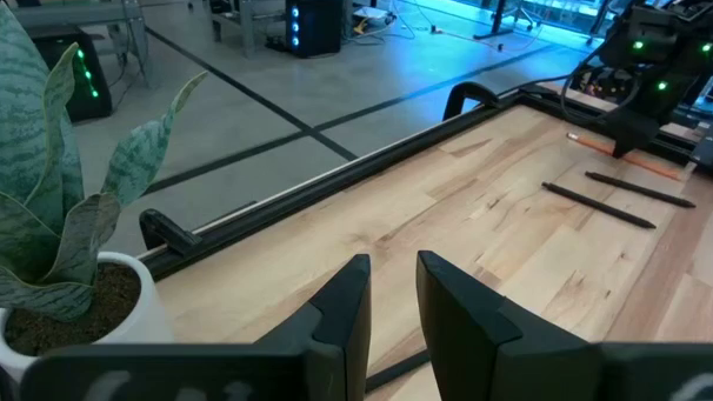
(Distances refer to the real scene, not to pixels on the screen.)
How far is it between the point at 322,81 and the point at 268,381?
3.18m

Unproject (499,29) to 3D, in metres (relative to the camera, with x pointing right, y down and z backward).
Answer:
(1.772, -2.115, -4.704)

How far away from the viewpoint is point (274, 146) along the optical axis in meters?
2.20

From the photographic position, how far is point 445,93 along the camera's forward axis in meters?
3.03

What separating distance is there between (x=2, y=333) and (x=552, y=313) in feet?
1.44

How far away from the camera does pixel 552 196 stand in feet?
1.75

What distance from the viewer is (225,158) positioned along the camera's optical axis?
2.07m

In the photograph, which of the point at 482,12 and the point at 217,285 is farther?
the point at 482,12

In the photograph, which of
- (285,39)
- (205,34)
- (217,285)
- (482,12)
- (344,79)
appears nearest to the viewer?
(217,285)

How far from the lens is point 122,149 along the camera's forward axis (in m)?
0.24

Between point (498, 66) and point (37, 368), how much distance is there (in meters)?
4.09

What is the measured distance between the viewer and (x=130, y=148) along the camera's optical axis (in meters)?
0.23

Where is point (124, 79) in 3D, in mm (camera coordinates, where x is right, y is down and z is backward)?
(-1725, -899, -2810)

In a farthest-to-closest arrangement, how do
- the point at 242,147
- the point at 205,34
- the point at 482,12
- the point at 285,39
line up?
1. the point at 482,12
2. the point at 205,34
3. the point at 285,39
4. the point at 242,147

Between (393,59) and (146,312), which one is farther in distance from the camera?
(393,59)

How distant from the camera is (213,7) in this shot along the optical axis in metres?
3.47

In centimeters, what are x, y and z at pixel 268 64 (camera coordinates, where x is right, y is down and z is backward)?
(-75.6, -117.7, -328.5)

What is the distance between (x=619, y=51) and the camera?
1.715 ft

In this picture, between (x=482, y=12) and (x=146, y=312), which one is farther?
(x=482, y=12)

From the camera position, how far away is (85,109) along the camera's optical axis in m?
2.29

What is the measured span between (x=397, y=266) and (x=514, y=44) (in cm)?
467.0

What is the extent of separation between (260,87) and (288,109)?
45.4 cm

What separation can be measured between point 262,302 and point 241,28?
3.43 meters
